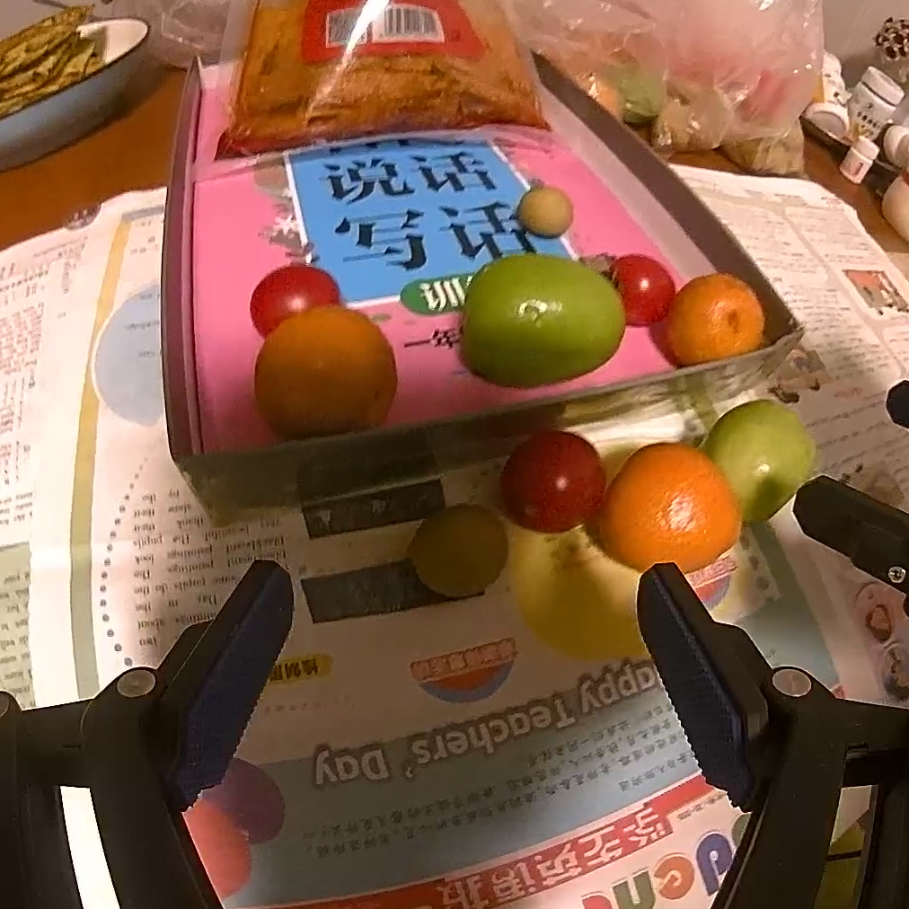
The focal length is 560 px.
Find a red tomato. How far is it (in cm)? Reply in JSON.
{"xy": [551, 480], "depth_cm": 15.4}
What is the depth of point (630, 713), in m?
0.144
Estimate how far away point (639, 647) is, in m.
0.156
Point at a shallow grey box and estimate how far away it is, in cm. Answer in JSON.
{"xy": [482, 428], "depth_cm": 15.4}
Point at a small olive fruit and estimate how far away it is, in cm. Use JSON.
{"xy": [457, 551], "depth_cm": 14.5}
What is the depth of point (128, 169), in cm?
24.6
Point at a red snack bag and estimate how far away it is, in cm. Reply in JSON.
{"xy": [383, 42], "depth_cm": 22.6}
